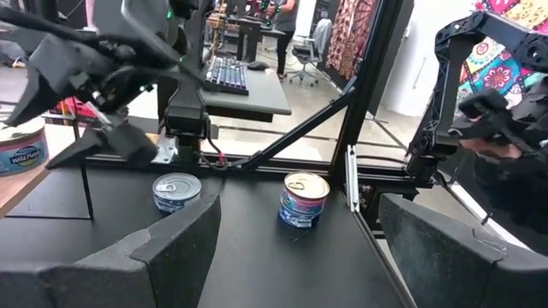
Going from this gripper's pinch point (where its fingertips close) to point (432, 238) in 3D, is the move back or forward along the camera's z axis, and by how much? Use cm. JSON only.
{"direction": "back", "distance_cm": 3.4}

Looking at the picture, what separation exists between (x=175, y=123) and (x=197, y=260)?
51.5 cm

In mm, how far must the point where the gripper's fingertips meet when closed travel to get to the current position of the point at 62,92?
261

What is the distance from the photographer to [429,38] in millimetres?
3505

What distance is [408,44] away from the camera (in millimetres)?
3654

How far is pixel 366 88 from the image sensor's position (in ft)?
1.883

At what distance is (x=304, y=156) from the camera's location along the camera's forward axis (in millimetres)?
757

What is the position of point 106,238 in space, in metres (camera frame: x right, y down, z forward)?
(-0.263, 0.127, 0.426)

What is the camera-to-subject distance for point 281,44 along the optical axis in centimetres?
372.9

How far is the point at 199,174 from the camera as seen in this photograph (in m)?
0.614

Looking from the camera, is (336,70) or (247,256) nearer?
(247,256)

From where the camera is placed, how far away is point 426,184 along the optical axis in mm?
741

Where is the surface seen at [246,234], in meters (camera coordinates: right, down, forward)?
(-0.053, 0.137, 0.484)

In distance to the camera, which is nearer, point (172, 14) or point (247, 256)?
point (172, 14)

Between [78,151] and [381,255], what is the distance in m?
0.483

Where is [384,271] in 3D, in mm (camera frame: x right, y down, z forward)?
(181, 194, 463)

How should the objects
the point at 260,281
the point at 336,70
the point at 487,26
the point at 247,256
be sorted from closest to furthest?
1. the point at 260,281
2. the point at 247,256
3. the point at 487,26
4. the point at 336,70

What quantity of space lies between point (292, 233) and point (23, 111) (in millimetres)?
414

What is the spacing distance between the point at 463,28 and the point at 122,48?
0.679 metres

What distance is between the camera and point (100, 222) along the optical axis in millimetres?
450

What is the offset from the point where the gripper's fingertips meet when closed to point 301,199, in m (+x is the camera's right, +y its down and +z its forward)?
(0.035, 0.058, 0.387)

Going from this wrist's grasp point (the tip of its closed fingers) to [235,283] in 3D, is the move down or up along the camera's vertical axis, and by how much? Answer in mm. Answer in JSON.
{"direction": "down", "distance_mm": 164}

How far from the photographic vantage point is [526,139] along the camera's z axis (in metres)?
0.448

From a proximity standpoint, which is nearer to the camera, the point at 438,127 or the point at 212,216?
the point at 212,216

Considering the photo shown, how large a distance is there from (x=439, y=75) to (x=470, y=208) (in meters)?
2.150

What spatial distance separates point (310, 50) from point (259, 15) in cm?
141.5

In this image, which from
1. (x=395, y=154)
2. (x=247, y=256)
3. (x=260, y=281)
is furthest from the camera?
(x=395, y=154)
